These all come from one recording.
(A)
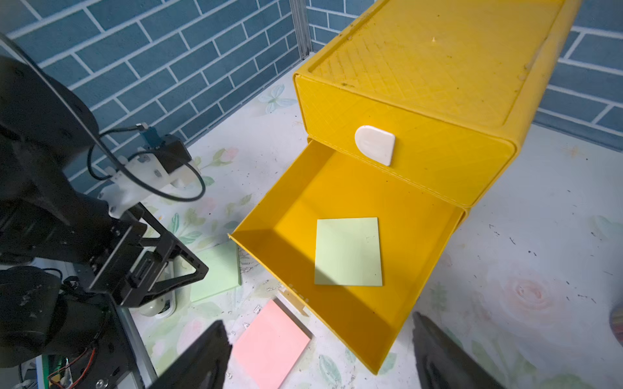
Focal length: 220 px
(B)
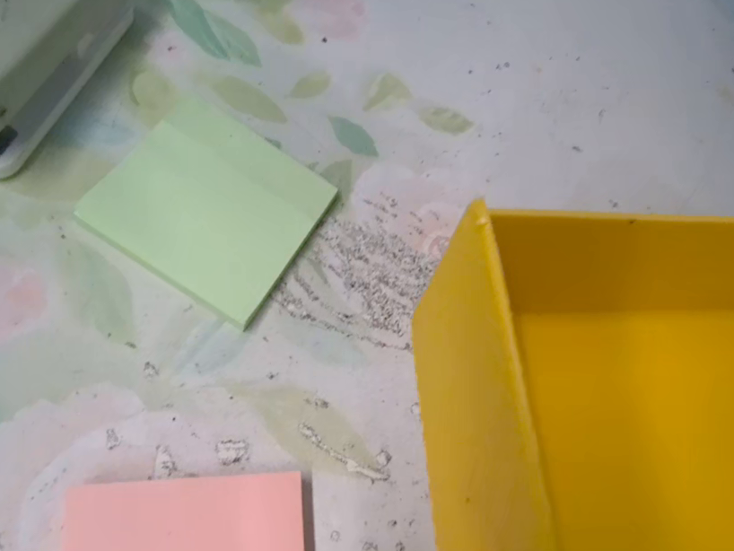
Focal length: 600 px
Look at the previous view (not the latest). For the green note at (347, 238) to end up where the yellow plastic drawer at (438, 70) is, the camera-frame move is 62 millimetres to the right, 144 millimetres up and 89 millimetres back.
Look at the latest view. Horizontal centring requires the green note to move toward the right.
